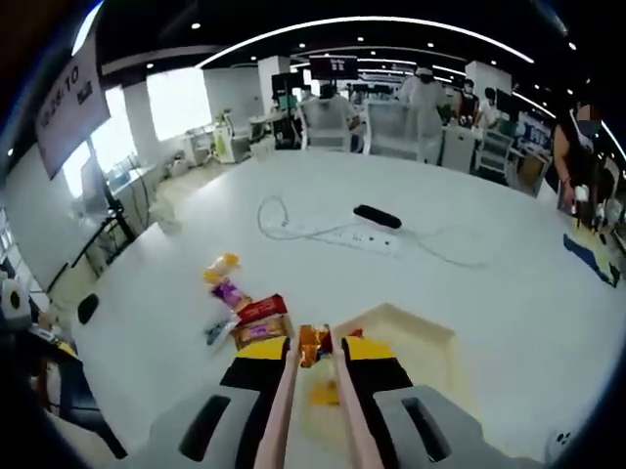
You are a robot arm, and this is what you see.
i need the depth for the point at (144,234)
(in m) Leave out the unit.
0.515

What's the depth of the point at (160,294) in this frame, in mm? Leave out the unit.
332

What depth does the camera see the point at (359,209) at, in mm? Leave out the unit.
481

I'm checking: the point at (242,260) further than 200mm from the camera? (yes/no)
yes

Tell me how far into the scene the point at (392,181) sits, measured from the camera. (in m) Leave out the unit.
0.633

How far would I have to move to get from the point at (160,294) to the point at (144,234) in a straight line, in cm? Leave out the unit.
33.7

